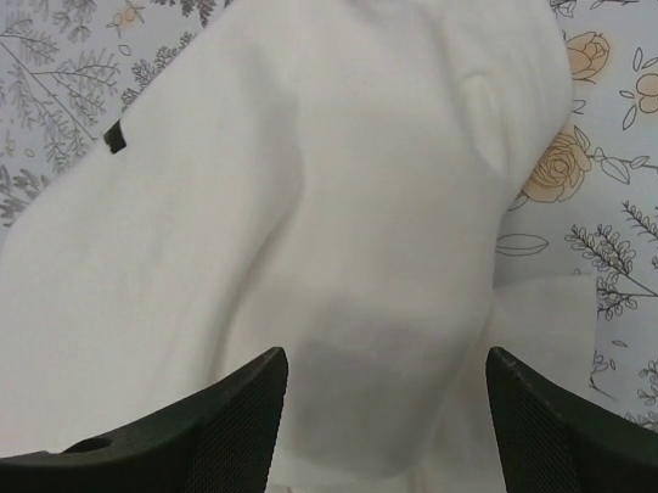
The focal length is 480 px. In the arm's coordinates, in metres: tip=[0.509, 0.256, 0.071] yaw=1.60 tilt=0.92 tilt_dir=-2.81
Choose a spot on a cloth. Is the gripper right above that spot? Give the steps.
Cloth: pixel (369, 140)
Going straight down, the gripper lands at: (400, 353)
Error right in the picture ≈ -0.011 m
Error up in the picture ≈ 0.072 m
Picture right, in the arm's axes = (cos(yaw), sin(yaw)) = (cos(1.60), sin(1.60)) = (-0.029, 1.000)
Picture up, in the arm's axes = (-sin(yaw), cos(yaw)) = (-1.000, -0.029)
Move = error right × picture right + error up × picture up = -0.011 × (-0.029, 1.000) + 0.072 × (-1.000, -0.029) = (-0.072, -0.013) m
Target = tip + move = (0.509, 0.256) + (-0.072, -0.013) = (0.437, 0.243) m
Distance to move = √((-0.072)² + (-0.013)²) = 0.073 m
Lined up (within 0.02 m)? 0.073 ≥ 0.02, so no
